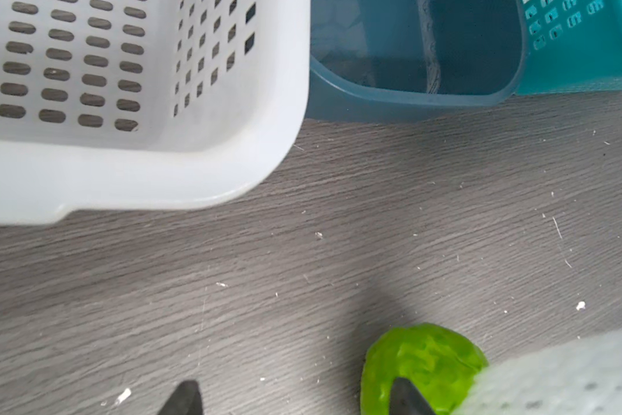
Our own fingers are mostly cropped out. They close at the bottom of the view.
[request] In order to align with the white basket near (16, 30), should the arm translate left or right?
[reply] left
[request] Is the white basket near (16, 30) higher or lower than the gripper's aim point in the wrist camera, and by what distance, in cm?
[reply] up 6.4
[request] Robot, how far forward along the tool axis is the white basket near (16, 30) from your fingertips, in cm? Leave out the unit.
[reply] 13.2
